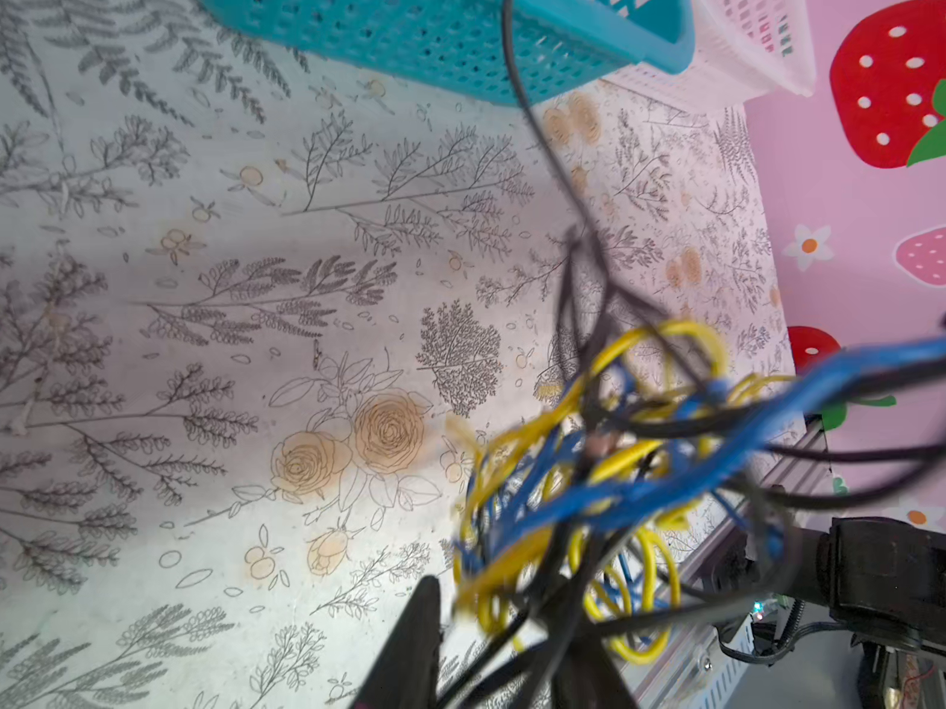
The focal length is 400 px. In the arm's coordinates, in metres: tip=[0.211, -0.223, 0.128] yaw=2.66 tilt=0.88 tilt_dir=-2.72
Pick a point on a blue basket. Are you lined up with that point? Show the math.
Blue basket: at (419, 32)
Where the gripper would land if lowered straight down: (492, 599)
Gap right in the image ≈ 0.006 m, after correcting for the viewing angle (in raw pixels, the point is left of the landing spot)
Gap up in the image ≈ 0.209 m
Image right, in the arm's axes = (cos(yaw), sin(yaw)) = (cos(2.66), sin(2.66)) = (-0.886, 0.463)
Image up, in the arm's axes = (-sin(yaw), cos(yaw)) = (-0.463, -0.886)
Move = gap right × image right + gap up × image up = 0.006 × (-0.886, 0.463) + 0.209 × (-0.463, -0.886) = (-0.102, -0.182) m
Goal = tip + move = (0.211, -0.223) + (-0.102, -0.182) = (0.109, -0.405) m
Length of the move = √((-0.102)² + (-0.182)²) = 0.209 m
Lined up (within 0.02 m)? 0.209 ≥ 0.02, so no
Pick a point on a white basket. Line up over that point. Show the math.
White basket: at (716, 85)
Where the gripper would land if lowered straight down: (492, 599)
Gap right in the image ≈ 0.285 m
Gap up in the image ≈ 0.329 m
Image right, in the arm's axes = (cos(yaw), sin(yaw)) = (cos(2.66), sin(2.66)) = (-0.886, 0.463)
Image up, in the arm's axes = (-sin(yaw), cos(yaw)) = (-0.463, -0.886)
Move = gap right × image right + gap up × image up = 0.285 × (-0.886, 0.463) + 0.329 × (-0.463, -0.886) = (-0.405, -0.160) m
Goal = tip + move = (0.211, -0.223) + (-0.405, -0.160) = (-0.194, -0.383) m
Length of the move = √((-0.405)² + (-0.160)²) = 0.435 m
Lined up before the move (within 0.02 m)? 0.435 ≥ 0.02, so no
